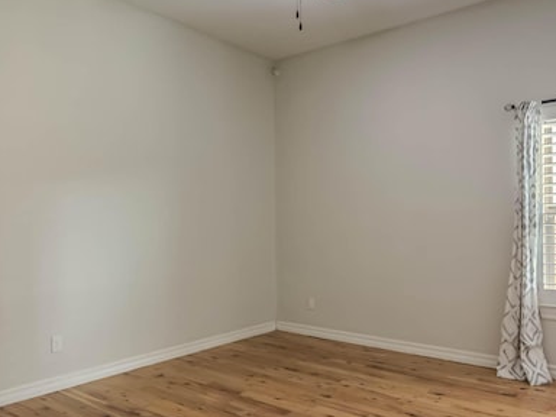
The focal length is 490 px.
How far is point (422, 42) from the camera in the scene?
4622 millimetres

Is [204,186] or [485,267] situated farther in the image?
[204,186]

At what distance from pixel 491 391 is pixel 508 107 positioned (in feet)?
7.58

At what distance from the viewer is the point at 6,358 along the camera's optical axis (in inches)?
141

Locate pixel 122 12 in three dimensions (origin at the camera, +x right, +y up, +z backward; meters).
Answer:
(-1.33, 1.69, -4.36)

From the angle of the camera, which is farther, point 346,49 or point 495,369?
point 346,49

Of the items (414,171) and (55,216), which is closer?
(55,216)

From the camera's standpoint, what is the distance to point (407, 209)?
15.3 feet

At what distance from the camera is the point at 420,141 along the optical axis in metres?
4.61

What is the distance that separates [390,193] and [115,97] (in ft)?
8.80

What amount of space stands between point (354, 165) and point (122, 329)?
108 inches

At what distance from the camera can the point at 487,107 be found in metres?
4.19

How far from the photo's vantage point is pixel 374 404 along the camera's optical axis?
3329 mm

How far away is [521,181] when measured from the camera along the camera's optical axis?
3812mm

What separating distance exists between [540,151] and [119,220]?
3554 mm

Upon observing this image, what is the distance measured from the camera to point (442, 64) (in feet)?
14.7

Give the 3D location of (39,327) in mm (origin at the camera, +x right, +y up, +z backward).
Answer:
(-1777, -900, -3760)

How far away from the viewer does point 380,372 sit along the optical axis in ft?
13.2

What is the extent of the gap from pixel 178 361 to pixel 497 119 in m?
3.59

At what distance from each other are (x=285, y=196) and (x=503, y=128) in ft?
8.30

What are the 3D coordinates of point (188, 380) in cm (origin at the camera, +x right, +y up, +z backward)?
(-72, -140, -398)
